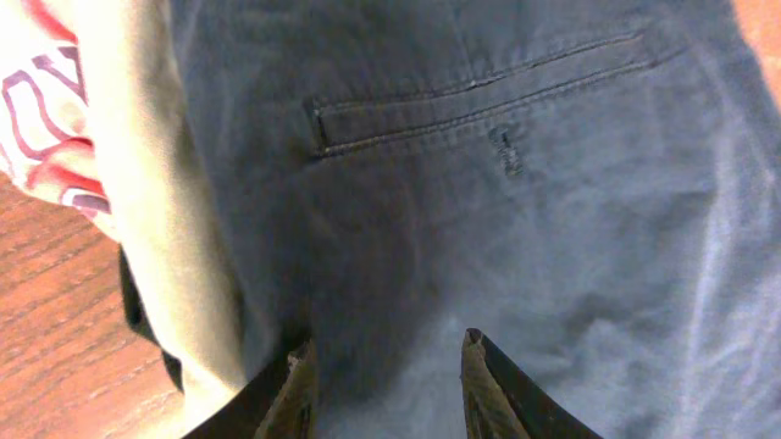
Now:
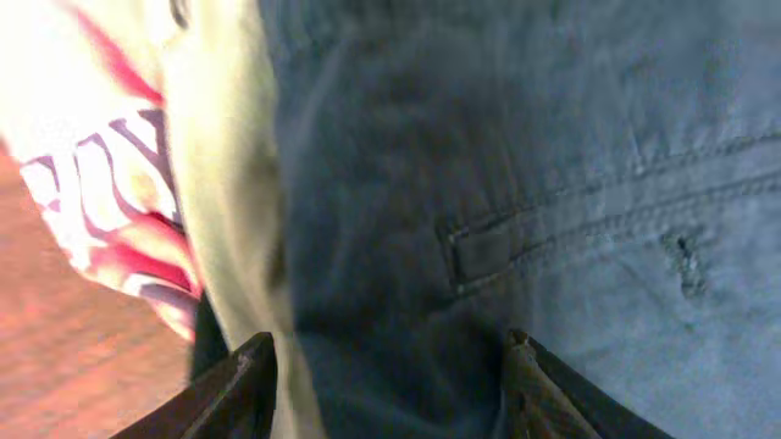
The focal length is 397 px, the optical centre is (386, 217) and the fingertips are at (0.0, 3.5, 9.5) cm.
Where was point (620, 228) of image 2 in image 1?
[460, 126]
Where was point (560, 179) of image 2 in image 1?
[412, 86]
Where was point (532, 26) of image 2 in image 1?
out of view
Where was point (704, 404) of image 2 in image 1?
[523, 257]
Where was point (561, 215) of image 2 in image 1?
[416, 112]
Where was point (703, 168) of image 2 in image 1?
[517, 81]
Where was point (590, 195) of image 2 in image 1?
[436, 100]
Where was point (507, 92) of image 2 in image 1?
[364, 13]
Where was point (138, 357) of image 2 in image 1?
[80, 263]
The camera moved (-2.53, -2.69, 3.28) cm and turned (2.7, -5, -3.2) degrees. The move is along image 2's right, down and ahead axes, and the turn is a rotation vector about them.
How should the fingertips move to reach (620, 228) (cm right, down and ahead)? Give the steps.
In image 1: (460, 126)
Lens distortion: small
With the camera's turn undone = (460, 126) rotated by (-2.7, 5, 3.2) degrees = (500, 149)
Disparity in x = 500 - 620 = -120 px
Pixels from centre = 500 - 386 = 114 px
Depth = (focal length * move right - pixels from centre * move ahead) / disparity = (397 * (-2.53) - 114 * 3.28) / (-120) = (-1004.41 - 373.92) / (-120) = -1378.33 / (-120) = 11.5 cm
Right of the camera = (x - centre x) * depth / focal length = (620 - 386) * 11.5 / 397 = 6.8 cm
Down from the camera = (y - centre y) * depth / focal length = (228 - 217) * 11.5 / 397 = 0.3 cm
Offset = (right, down, depth) - fingertips = (6.8, 0.3, 11.5) - (0.0, 3.5, 9.5) = (6.8, -3.2, 2.0) cm
Between the fingers? no
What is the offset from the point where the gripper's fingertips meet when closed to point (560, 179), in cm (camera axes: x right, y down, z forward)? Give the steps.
In image 1: (412, 86)
Lens distortion: small
With the camera's turn undone = (412, 86) rotated by (-2.7, 5, 3.2) degrees = (453, 108)
Disparity in x = 453 - 560 = -107 px
Pixels from centre = 453 - 386 = 67 px
Depth = (focal length * move right - pixels from centre * move ahead) / disparity = (397 * (-2.53) - 67 * 3.28) / (-107) = (-1004.41 - 219.76) / (-107) = -1224.17 / (-107) = 11.4 cm
Right of the camera = (x - centre x) * depth / focal length = (560 - 386) * 11.4 / 397 = 5.0 cm
Down from the camera = (y - centre y) * depth / focal length = (179 - 217) * 11.4 / 397 = -1.1 cm
Offset = (right, down, depth) - fingertips = (5.0, -1.1, 11.4) - (0.0, 3.5, 9.5) = (5.0, -4.6, 1.9) cm
Between the fingers? no
